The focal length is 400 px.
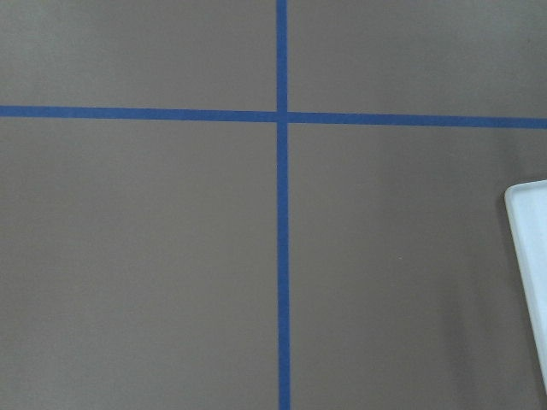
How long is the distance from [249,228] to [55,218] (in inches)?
6.46

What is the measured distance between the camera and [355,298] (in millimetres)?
350

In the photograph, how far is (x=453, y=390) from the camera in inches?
13.73

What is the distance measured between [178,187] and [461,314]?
27.5 centimetres

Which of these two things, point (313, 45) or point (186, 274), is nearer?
point (186, 274)

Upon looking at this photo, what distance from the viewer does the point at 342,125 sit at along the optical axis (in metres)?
0.362

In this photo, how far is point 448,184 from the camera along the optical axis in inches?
14.34

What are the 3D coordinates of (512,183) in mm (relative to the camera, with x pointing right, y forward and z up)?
(222, 369, 22)

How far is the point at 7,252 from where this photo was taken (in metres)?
0.333

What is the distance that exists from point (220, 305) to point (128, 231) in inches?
3.96

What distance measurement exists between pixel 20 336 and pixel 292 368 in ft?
0.750

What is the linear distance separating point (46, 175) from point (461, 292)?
1.239 ft

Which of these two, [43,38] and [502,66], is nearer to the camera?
[43,38]

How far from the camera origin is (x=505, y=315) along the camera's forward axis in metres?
0.357

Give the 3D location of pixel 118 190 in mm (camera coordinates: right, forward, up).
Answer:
(-134, 343, 15)

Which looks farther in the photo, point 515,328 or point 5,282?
point 515,328

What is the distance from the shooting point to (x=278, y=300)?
13.59 inches

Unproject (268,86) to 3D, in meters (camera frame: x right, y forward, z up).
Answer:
(-0.005, 0.361, 0.109)

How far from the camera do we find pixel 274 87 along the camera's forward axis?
0.361 metres

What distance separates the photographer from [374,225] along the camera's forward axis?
0.357 meters

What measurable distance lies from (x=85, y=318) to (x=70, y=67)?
0.218 m
